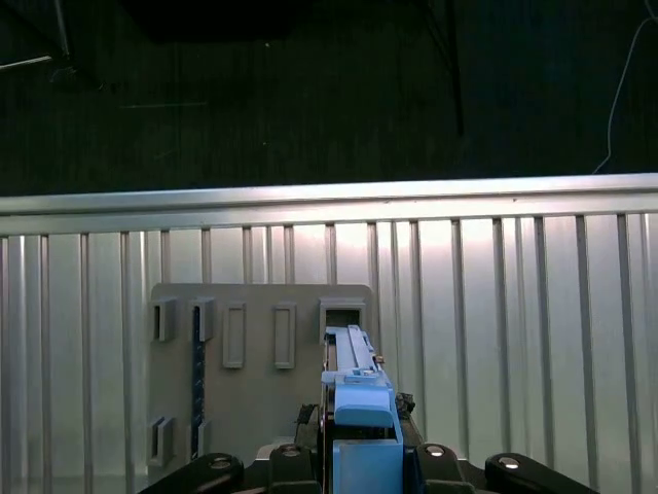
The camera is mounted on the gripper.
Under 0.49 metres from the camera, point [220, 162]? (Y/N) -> N
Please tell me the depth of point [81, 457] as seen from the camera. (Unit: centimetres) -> 38.2 centimetres
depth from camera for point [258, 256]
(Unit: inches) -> 15.3 inches
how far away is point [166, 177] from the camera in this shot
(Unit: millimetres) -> 1198 millimetres
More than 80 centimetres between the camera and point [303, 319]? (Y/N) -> N
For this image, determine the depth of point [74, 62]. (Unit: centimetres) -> 109.7 centimetres
